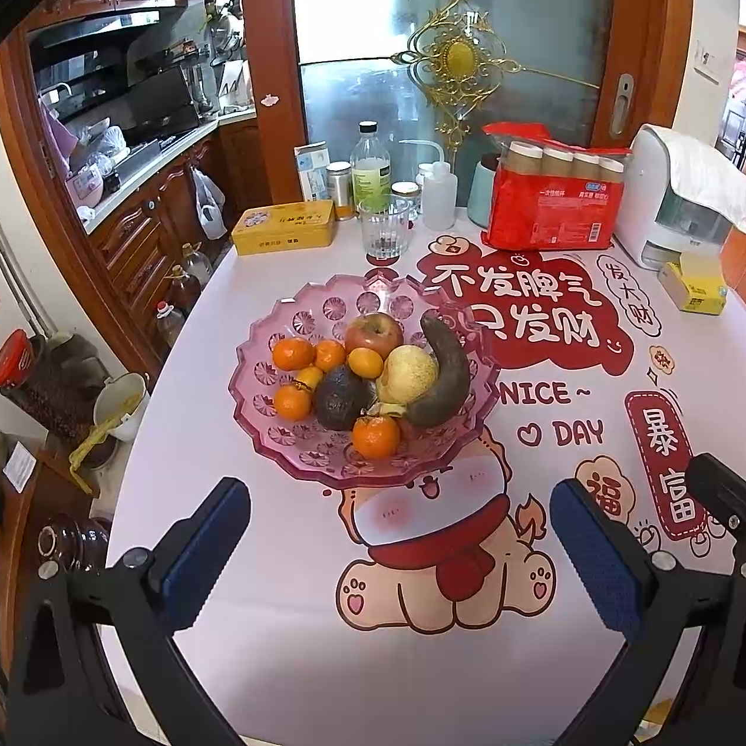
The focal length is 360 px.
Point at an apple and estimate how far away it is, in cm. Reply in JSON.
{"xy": [375, 334], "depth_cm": 39.3}
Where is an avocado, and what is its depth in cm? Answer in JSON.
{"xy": [342, 399], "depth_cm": 35.2}
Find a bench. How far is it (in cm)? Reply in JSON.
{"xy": [292, 676], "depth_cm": 23.6}
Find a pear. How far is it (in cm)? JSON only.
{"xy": [410, 372], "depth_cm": 34.9}
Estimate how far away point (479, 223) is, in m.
0.647
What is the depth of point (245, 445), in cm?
38.0
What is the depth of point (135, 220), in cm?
107.1
